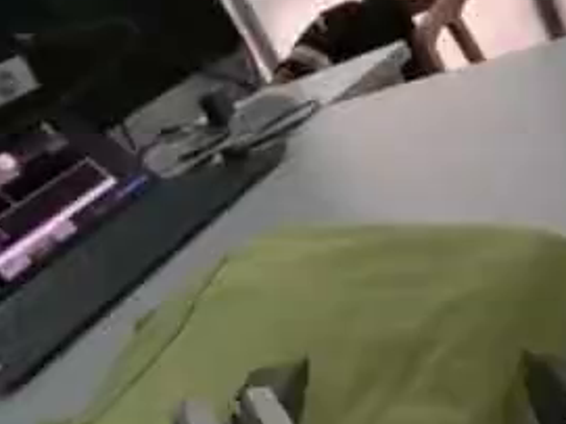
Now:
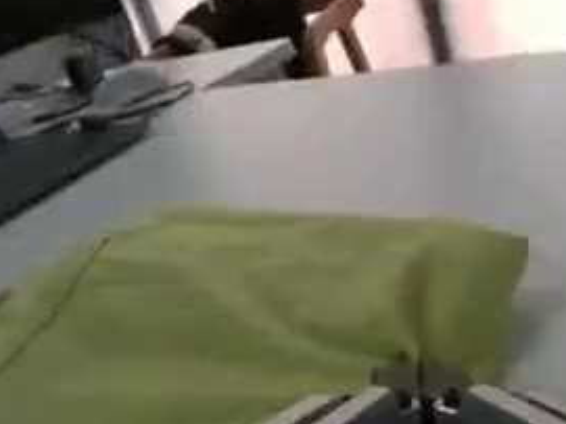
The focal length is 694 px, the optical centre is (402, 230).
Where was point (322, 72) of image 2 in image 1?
[437, 68]
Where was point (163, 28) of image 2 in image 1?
[281, 53]
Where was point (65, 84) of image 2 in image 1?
[203, 121]
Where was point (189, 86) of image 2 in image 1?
[314, 104]
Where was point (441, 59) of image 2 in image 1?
[554, 33]
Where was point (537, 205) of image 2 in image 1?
out of view
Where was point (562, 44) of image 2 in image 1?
out of view
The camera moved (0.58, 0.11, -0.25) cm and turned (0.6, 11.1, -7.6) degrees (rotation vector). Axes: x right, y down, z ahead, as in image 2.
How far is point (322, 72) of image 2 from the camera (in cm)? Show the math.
Same point in image 1: (437, 68)
Lens distortion: small
Without the rotation = (437, 68) rotated by (-0.6, -11.1, 7.6) degrees = (323, 72)
Shift in x = 323 - 322 = 1 px, too small to triangulate
Depth by eye ≈ 152.7 cm
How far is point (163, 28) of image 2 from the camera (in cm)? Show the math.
Same point in image 1: (281, 53)
Lens distortion: small
Without the rotation = (281, 53) rotated by (-0.6, -11.1, 7.6) degrees = (163, 28)
Shift in x = 163 - 163 = 0 px, too small to triangulate
Depth by eye ≈ 255.2 cm
